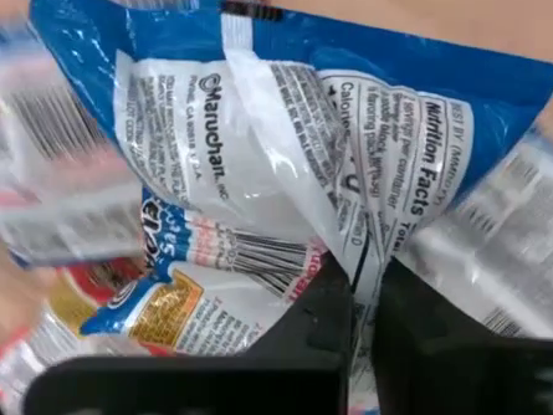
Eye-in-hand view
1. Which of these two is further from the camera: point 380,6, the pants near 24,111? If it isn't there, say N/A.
N/A
2. Find a blue-and-white plastic noodle packet. Give the pixel, then the depth in centimeters. If it isn't there, say N/A.
328,141, 9.3 cm
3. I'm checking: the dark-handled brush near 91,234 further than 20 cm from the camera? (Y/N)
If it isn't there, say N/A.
N/A
